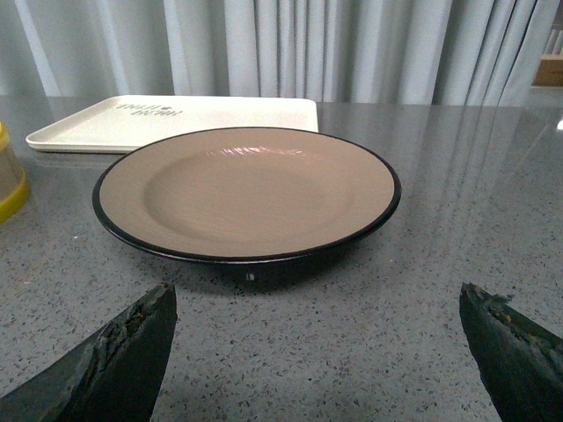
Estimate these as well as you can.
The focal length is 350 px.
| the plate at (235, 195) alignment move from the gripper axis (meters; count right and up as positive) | (-0.049, -0.069) |
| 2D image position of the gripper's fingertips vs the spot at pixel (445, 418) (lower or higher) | higher |
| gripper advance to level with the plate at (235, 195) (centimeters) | 19.8 |
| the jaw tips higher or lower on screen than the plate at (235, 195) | lower |
